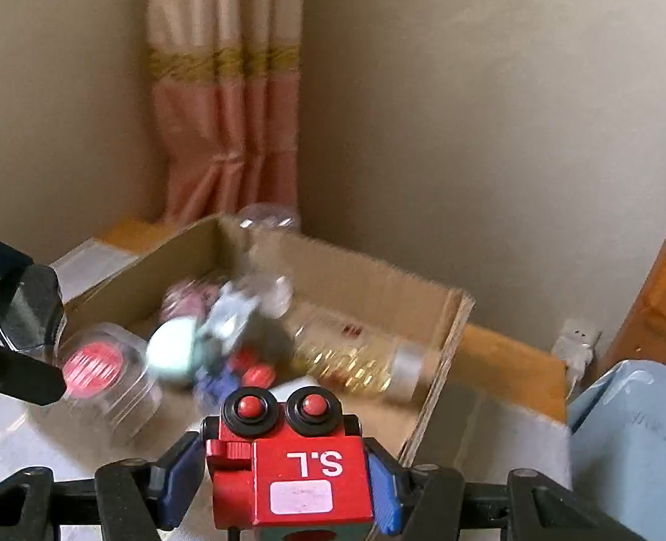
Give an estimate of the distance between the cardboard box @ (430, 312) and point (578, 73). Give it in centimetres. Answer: About 61.5 centimetres
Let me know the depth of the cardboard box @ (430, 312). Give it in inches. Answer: About 15.0 inches
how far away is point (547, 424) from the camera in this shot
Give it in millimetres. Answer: About 348 millimetres
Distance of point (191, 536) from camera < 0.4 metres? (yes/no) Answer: Yes
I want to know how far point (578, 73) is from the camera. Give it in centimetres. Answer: About 67.2 centimetres
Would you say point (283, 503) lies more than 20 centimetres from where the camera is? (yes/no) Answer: No
